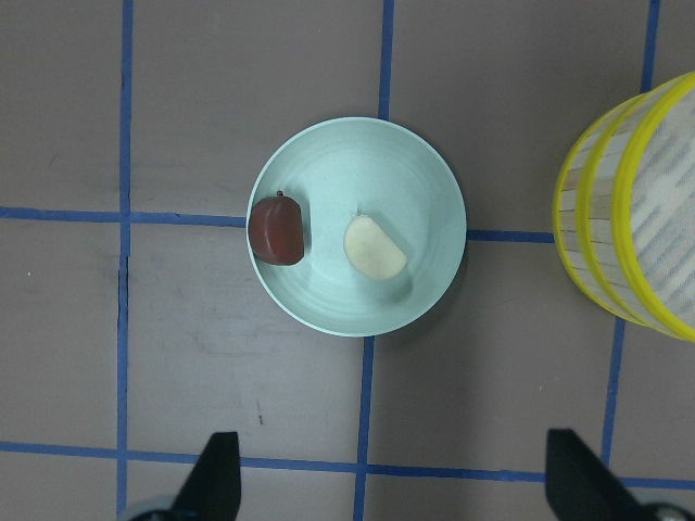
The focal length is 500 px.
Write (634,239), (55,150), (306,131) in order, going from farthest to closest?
1. (55,150)
2. (306,131)
3. (634,239)

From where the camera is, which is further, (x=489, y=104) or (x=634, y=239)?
(x=489, y=104)

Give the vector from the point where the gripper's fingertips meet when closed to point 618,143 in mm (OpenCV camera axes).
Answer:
(188, -146, 216)

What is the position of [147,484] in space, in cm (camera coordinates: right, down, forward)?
(-20.8, 22.9, 50.9)

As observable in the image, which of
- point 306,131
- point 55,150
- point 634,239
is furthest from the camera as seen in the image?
point 55,150

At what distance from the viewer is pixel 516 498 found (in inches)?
19.89

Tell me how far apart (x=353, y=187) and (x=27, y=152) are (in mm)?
314

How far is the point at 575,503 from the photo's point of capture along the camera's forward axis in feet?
0.415

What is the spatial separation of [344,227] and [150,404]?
0.263 meters

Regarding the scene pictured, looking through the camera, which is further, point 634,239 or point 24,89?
point 24,89

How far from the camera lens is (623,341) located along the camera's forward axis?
19.25 inches

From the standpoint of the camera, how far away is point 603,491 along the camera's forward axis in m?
0.113

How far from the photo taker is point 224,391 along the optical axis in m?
0.499

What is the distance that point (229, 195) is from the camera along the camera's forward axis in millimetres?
482

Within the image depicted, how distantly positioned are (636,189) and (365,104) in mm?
242

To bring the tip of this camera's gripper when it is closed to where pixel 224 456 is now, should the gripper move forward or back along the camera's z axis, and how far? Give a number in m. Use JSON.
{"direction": "back", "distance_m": 0.029}

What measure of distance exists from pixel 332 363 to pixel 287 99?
0.258 m

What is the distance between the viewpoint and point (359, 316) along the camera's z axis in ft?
1.577

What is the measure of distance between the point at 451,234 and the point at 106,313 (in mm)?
342

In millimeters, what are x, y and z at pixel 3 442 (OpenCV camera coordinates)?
(-354, 186, 507)

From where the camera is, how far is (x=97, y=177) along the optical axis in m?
0.481

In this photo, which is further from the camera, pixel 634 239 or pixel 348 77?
pixel 348 77

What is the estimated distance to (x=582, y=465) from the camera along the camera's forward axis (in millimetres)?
124

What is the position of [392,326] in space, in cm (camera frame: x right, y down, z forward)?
(3.8, 6.2, 46.9)

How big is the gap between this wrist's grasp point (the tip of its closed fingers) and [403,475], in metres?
0.381

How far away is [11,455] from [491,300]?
20.01 inches

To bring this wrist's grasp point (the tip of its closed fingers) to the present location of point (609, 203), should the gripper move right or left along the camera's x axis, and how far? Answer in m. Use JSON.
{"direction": "right", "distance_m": 0.179}
